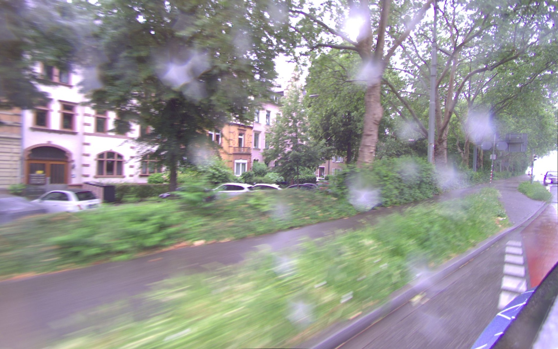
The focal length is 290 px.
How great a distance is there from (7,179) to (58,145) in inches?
156

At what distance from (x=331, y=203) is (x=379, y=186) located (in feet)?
9.39

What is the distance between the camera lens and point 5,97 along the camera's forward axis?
11.6 metres

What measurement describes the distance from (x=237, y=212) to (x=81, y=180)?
2370 cm

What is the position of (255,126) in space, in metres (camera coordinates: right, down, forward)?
(-2.76, -6.01, 40.67)

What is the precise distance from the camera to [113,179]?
2600cm

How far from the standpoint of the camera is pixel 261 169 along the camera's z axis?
35685mm

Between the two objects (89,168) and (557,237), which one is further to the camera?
(89,168)

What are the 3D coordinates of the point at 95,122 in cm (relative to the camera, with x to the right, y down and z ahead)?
(-1856, -483, 2977)

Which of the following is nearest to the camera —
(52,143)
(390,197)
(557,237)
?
(557,237)

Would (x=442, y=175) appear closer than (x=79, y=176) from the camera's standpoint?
Yes

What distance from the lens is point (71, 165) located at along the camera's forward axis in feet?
78.3

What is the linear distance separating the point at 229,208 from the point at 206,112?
36.3 ft

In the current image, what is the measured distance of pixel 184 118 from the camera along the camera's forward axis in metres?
15.4

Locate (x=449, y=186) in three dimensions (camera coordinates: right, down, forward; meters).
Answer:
(11.58, 0.98, 19.23)

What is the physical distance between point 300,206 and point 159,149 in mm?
10710

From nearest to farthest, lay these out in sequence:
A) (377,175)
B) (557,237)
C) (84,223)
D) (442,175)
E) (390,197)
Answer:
1. (84,223)
2. (557,237)
3. (377,175)
4. (390,197)
5. (442,175)

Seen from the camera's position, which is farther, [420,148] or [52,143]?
[420,148]

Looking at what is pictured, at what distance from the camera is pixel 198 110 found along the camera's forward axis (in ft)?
56.7

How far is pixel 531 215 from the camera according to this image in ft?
33.2

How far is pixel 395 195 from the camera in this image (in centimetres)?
1137

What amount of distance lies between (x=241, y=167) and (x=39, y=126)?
68.2ft

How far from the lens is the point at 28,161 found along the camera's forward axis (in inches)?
863
